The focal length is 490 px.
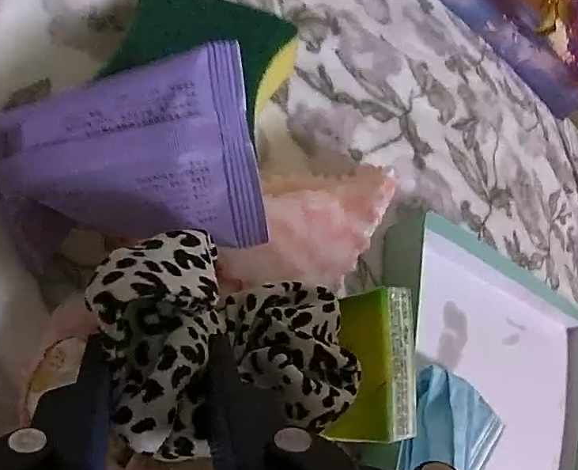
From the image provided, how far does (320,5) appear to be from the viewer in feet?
1.02

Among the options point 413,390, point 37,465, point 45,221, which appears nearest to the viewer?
point 37,465

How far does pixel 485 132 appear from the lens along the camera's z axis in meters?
0.40

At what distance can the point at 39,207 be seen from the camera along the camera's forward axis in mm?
142

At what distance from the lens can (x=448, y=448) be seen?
8.86 inches

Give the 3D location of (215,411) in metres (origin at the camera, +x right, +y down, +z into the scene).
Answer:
(-0.014, 0.036, 0.094)

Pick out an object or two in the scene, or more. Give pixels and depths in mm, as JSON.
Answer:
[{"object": "leopard-print scrunchie", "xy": [194, 315], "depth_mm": 113}, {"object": "purple packet", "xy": [139, 149], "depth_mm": 137}]

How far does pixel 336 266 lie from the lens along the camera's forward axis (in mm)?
196

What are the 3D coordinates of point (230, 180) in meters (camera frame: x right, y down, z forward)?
(-0.018, -0.016, 0.147)

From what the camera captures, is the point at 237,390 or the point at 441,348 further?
the point at 441,348

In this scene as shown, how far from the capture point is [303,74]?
0.904ft

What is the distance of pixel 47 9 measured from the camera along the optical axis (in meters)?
0.19

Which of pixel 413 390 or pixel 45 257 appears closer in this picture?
pixel 45 257

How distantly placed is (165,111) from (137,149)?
1.4 centimetres

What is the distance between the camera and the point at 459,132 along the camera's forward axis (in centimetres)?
36.8

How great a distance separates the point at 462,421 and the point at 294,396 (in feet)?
0.50

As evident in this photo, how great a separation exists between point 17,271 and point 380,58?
26.3 centimetres

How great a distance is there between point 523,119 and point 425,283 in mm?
295
